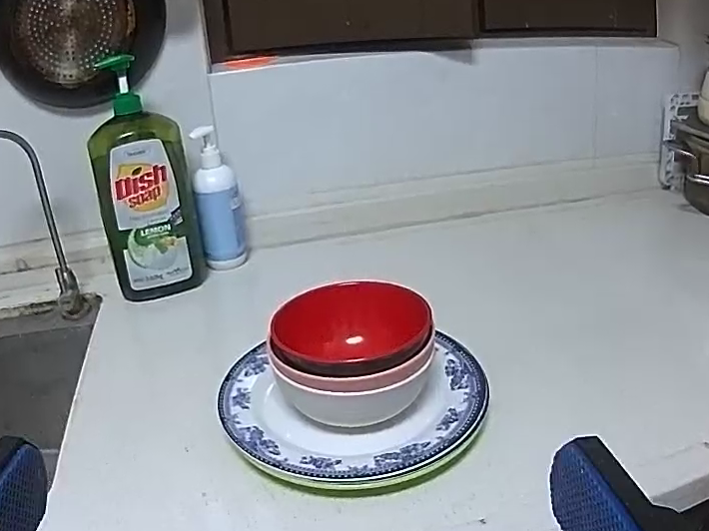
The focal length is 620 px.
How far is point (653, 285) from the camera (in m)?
0.632
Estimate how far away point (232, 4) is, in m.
0.787
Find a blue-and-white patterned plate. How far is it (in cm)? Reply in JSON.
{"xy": [297, 450], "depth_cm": 44.1}
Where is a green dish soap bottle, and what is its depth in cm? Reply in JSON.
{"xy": [136, 153], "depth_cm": 66.7}
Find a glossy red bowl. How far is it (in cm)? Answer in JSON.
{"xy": [342, 328], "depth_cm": 49.8}
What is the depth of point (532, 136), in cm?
86.4
